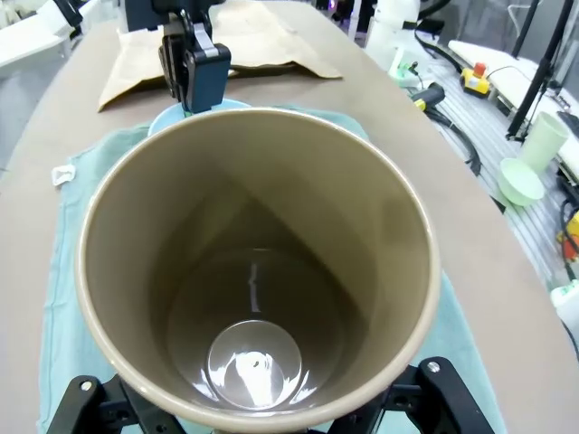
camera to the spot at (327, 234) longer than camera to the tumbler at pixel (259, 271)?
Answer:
nope
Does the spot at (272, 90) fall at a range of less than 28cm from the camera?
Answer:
nope
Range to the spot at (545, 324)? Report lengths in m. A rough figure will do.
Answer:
~0.25m
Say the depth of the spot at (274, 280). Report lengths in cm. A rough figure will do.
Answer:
~16cm
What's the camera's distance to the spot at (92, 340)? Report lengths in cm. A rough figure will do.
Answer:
~21cm
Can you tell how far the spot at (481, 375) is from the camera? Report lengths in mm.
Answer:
~195mm
